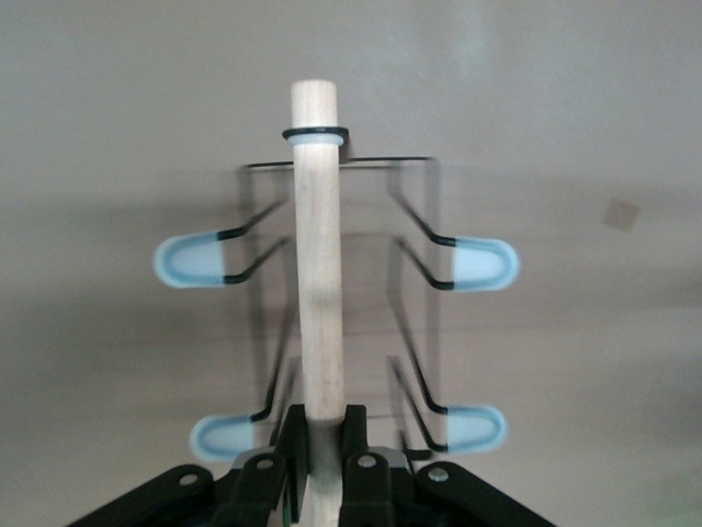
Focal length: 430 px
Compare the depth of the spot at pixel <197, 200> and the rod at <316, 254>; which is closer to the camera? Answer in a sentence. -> Depth-wise, of the spot at pixel <197, 200> and the rod at <316, 254>, the nearer is the rod at <316, 254>.
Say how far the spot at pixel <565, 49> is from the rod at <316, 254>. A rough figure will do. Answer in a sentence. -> A straight line from the spot at pixel <565, 49> to the rod at <316, 254> would be 314 millimetres long.
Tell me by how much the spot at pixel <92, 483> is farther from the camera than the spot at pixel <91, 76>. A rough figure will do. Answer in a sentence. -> Relative to the spot at pixel <91, 76>, the spot at pixel <92, 483> is further back by 100 millimetres.
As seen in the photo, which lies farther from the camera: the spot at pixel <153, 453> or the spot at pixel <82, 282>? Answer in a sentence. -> Checking the spot at pixel <153, 453> against the spot at pixel <82, 282>, the farther from the camera turns out to be the spot at pixel <153, 453>.
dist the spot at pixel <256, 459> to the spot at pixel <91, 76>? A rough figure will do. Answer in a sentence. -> Going straight from the spot at pixel <256, 459> to the spot at pixel <91, 76> covers 317 millimetres.
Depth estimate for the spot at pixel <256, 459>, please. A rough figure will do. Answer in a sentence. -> The distance from the camera to the spot at pixel <256, 459> comes out to 120 millimetres.
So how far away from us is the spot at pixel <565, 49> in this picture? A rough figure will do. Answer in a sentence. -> Relative to the camera, the spot at pixel <565, 49> sits at a depth of 332 millimetres.
